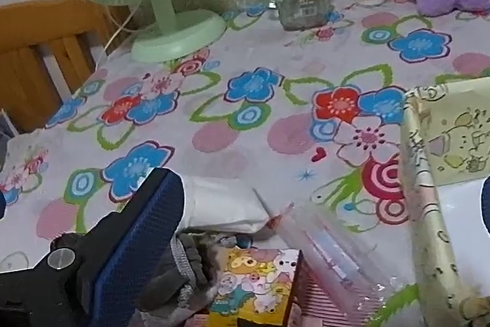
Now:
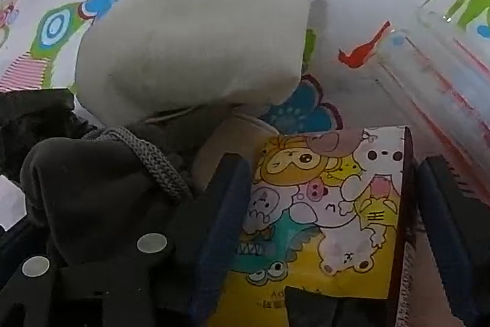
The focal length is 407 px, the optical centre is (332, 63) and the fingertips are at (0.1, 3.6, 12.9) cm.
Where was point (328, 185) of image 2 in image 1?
[259, 275]
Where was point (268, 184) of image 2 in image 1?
[231, 273]
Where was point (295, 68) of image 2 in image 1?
[240, 230]
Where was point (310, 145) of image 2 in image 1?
[252, 255]
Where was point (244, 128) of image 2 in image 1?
[220, 249]
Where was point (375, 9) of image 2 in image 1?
[286, 194]
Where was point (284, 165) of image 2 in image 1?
[239, 264]
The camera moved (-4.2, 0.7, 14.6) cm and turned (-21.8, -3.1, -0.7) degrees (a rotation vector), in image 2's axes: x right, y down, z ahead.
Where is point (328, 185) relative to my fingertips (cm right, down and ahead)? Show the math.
Match in image 1: (259, 275)
Lens distortion: too large to triangulate
Estimated depth ≈ 10.5 cm
Right of the camera = (x − centre x) × depth ÷ focal length = (328 − 332) × 10.5 ÷ 407 = -0.1 cm
Down from the camera = (y − centre y) × depth ÷ focal length = (185 − 63) × 10.5 ÷ 407 = 3.1 cm
From the fingertips = (right, down, depth) − fingertips = (-0.1, 3.1, 10.5) − (0.1, 3.6, 12.9) = (-0.2, -0.5, -2.4) cm
Between the fingers? maybe
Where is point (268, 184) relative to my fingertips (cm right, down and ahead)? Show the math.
Match in image 1: (231, 273)
Lens distortion: too large to triangulate
Estimated depth ≈ 11.0 cm
Right of the camera = (x − centre x) × depth ÷ focal length = (268 − 332) × 11.0 ÷ 407 = -1.7 cm
Down from the camera = (y − centre y) × depth ÷ focal length = (184 − 63) × 11.0 ÷ 407 = 3.3 cm
From the fingertips = (right, down, depth) − fingertips = (-1.7, 3.3, 11.0) − (0.1, 3.6, 12.9) = (-1.8, -0.3, -1.9) cm
Between the fingers? yes
